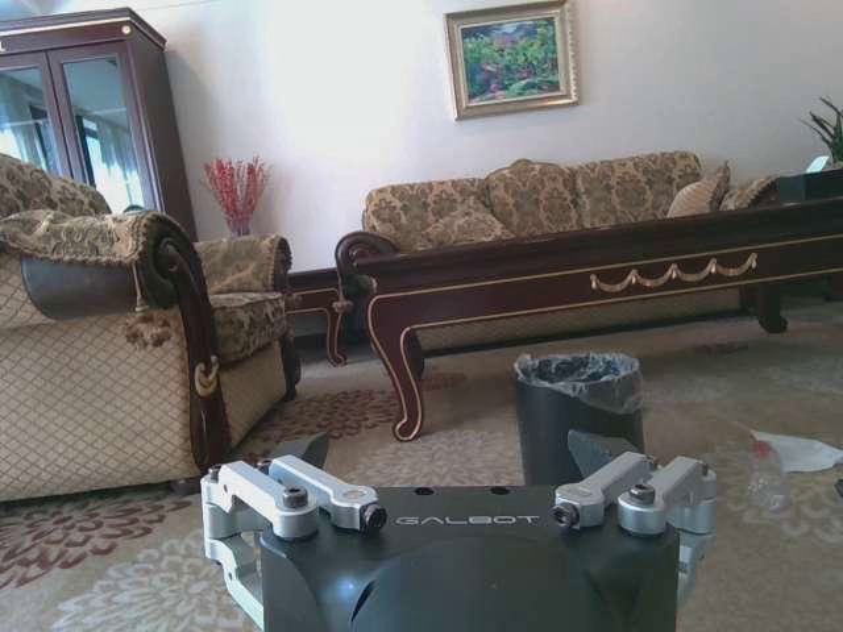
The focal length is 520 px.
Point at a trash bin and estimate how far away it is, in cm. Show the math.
Pixel: (586, 391)
Edge pixels: (518, 419), (640, 417)
Apparent size = sqrt((640 - 518)**2 + (419 - 417)**2) = 122 px
Real size ~ 19.8 cm
Depth = focal length * real size / apparent size = 520 * 19.8 / 122 = 84.4 cm
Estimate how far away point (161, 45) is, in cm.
321.5
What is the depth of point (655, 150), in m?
3.388
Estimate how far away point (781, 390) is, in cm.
143.5
